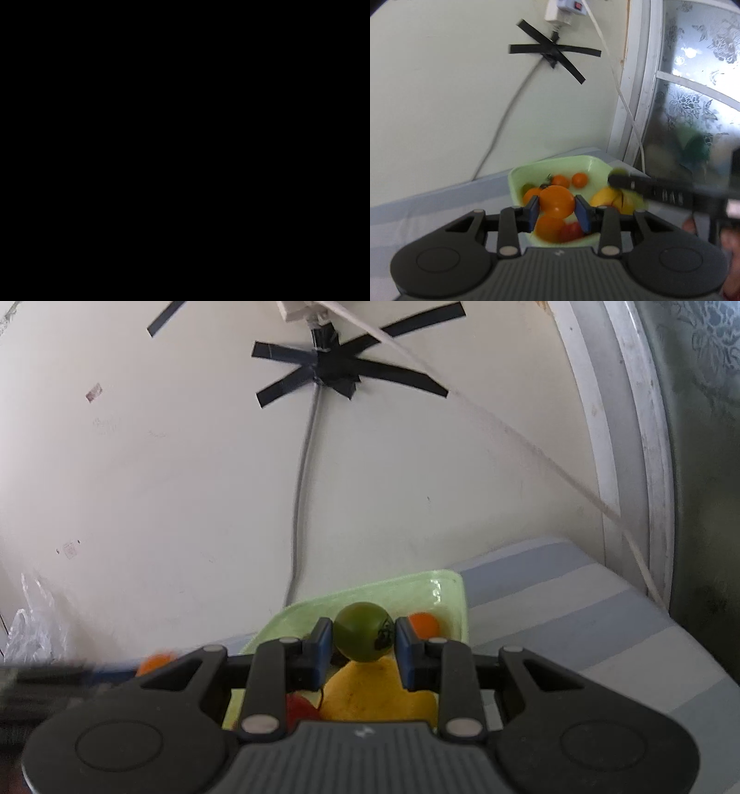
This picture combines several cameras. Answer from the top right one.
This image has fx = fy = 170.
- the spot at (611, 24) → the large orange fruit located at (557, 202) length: 45.1 centimeters.
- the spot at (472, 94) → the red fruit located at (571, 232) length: 26.2 centimeters.
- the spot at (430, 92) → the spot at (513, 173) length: 19.9 centimeters.
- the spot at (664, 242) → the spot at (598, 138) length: 46.6 centimeters.
